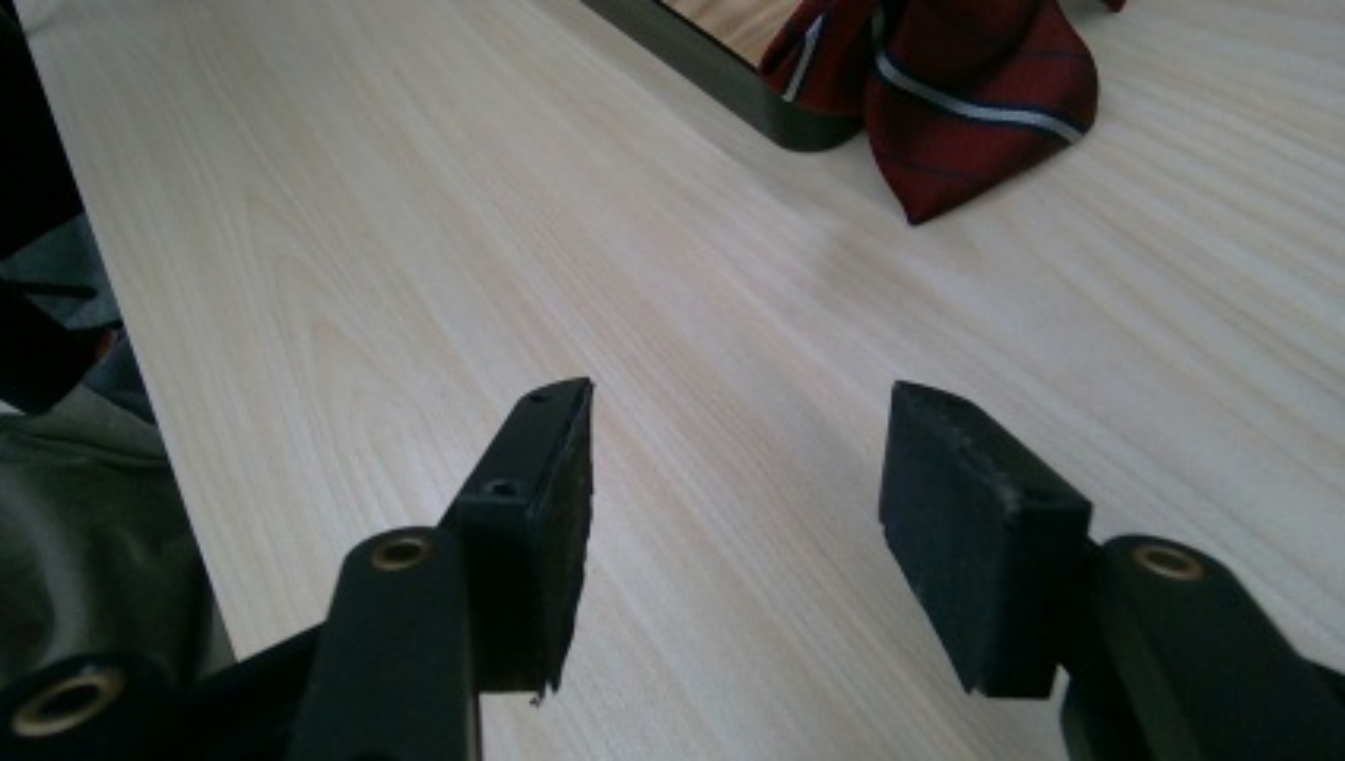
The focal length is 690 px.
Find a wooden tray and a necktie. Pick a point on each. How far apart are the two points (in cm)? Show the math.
Wooden tray: pixel (708, 36), depth ≈ 21.4 cm
Necktie: pixel (965, 74), depth ≈ 18.8 cm
Offset in the image plane ≈ 7.3 cm
Depth offset = 21.4 - 18.8 = 2.6 cm
Distance = sqrt(offset in the image plane^2 + depth offset^2) = sqrt(7.3^2 + 2.6^2) = 7.7 cm
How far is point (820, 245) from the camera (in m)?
0.207
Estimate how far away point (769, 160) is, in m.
0.224
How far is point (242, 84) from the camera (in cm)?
32.3
